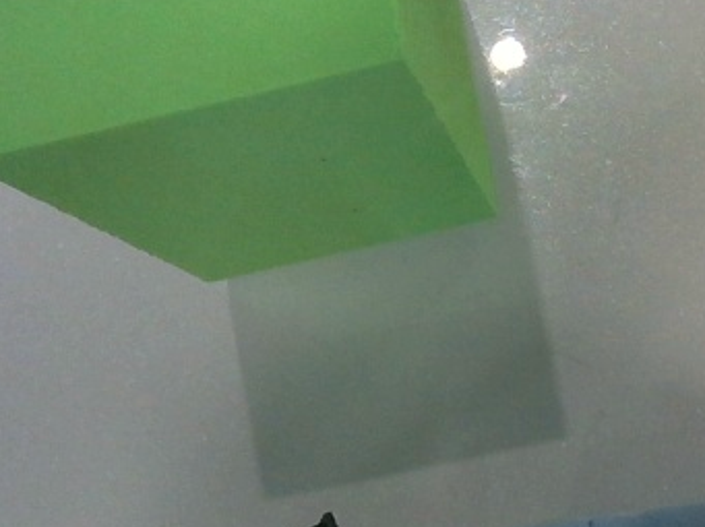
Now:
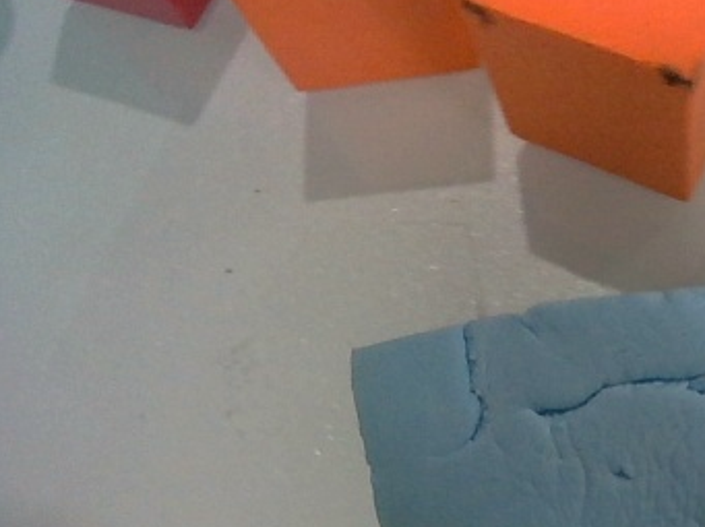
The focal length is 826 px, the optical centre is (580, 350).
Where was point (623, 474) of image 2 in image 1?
moved
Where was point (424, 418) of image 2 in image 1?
moved
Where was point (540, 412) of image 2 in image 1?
moved
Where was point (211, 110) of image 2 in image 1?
out of view
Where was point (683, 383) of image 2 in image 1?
moved
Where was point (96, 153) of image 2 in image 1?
out of view
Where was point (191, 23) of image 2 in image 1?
out of view
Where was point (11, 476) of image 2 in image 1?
out of view
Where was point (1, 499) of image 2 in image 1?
out of view
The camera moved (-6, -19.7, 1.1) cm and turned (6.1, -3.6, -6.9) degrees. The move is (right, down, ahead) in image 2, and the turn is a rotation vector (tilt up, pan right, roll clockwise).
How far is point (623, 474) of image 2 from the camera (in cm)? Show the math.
In image 1: it moved, so can't triangulate
Estimated depth ≈ 6.9 cm
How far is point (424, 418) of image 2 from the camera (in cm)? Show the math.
In image 1: it moved, so can't triangulate
Estimated depth ≈ 7.3 cm
